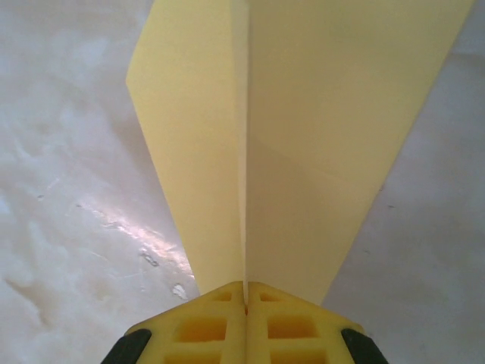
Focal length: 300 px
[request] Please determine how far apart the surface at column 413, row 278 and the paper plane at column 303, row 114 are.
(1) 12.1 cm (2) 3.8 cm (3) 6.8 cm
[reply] 3
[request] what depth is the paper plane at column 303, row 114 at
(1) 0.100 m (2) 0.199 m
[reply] 1
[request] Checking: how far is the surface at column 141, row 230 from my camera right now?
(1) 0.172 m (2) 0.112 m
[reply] 2
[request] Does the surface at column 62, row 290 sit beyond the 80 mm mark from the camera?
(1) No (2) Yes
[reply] 2
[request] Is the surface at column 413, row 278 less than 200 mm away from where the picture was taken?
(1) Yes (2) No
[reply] 1
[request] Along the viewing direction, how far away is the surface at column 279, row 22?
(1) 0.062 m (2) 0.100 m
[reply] 2
